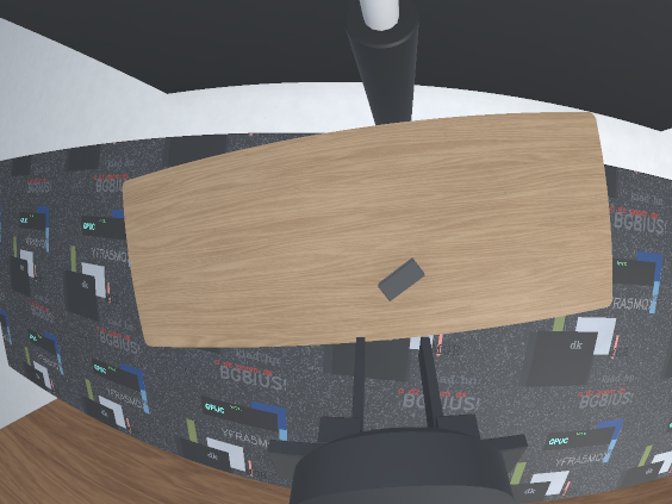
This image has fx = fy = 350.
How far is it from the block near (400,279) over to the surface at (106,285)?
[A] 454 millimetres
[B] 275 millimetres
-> [A]
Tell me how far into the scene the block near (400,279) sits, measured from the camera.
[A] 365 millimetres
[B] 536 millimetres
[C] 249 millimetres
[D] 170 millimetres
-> [A]
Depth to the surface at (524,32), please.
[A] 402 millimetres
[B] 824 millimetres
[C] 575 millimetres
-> [C]
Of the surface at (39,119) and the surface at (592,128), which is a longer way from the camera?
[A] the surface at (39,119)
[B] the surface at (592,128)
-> [A]
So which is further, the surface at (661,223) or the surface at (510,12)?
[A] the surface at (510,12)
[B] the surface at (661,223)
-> [A]
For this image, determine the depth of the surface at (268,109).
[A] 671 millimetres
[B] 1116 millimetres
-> [B]
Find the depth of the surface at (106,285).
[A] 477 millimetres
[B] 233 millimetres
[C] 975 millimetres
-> [A]
